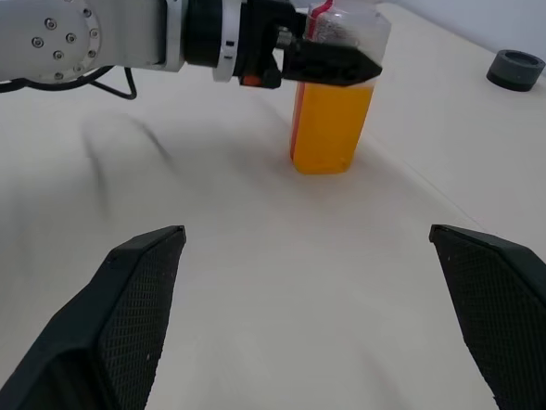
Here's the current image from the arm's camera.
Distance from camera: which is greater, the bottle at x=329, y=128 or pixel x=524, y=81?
Pixel x=524, y=81

